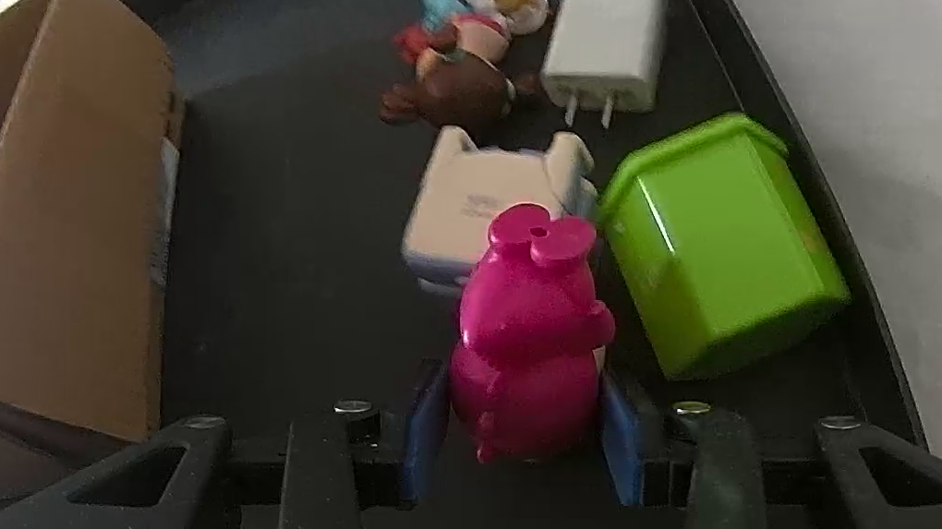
I'm curious how wide the pink toy is. Give it in inches. Tell me briefly.
Width-wise, the pink toy comes in at 1.0 inches.
For this photo, is the white charger at 606,46 or the green block closer to the camera? Answer in a sentence.
Of the white charger at 606,46 and the green block, nearest the camera position is the green block.
Please compare the cardboard box at 6,250 and the pink toy and say which is nearer to the camera. Answer in a sentence.
Between the cardboard box at 6,250 and the pink toy, the one that comes first in depth is the pink toy.
